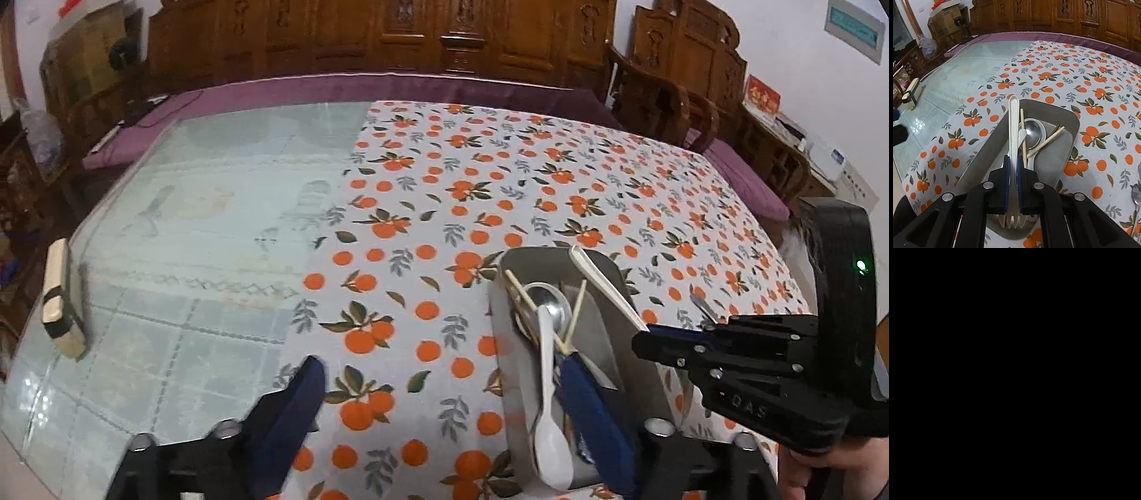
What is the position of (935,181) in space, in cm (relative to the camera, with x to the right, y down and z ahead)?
(-17.7, 12.5, 22.5)

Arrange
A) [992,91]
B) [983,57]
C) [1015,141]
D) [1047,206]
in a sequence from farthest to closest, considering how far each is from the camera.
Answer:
[983,57], [992,91], [1015,141], [1047,206]

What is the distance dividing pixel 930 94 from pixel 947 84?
0.09 m

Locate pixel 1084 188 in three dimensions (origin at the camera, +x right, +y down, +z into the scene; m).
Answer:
(0.111, 0.102, 0.173)

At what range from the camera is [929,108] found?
409 mm

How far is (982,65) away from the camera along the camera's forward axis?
501 millimetres

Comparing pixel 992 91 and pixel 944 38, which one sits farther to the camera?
pixel 944 38

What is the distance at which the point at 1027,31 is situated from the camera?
1.11 metres

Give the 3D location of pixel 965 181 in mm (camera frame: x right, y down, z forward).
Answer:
(-78, 86, 174)

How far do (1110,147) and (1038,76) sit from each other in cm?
27.3

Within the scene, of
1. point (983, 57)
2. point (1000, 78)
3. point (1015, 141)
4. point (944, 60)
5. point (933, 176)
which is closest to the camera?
point (1015, 141)

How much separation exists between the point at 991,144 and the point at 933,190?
173 mm

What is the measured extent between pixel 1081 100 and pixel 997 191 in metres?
0.28

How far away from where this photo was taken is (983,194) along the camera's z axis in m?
0.07

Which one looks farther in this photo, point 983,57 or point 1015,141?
point 983,57

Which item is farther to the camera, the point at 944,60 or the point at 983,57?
the point at 944,60

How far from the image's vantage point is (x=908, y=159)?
285mm

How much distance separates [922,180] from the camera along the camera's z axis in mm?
231

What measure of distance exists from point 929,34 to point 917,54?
864 millimetres

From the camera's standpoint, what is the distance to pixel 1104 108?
25.5cm

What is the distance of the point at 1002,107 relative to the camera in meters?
0.32

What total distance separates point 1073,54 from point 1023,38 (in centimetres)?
70.4

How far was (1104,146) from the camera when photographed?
205 millimetres
